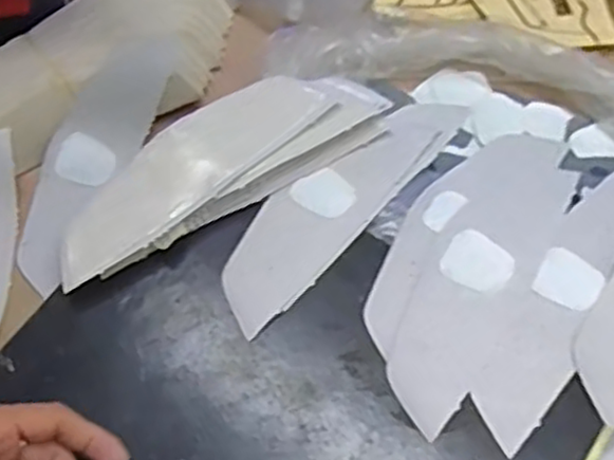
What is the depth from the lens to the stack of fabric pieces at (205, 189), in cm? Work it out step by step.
Opposite edges: (62, 269), (391, 102)
True size across the line of sight ≈ 23.5 cm
Size in the image = √((391 - 62)² + (269 - 102)²) = 369 px
Focal length ≈ 750 px
Depth = focal length × true size / size in the image = 750 × 23.5 / 369 = 47.8 cm
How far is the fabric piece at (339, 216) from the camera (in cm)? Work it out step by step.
Opposite edges: (462, 106), (244, 336)
True size across the line of sight ≈ 20.3 cm
Size in the image = √((462 - 244)² + (336 - 106)²) = 317 px
Depth = focal length × true size / size in the image = 750 × 20.3 / 317 = 48.0 cm
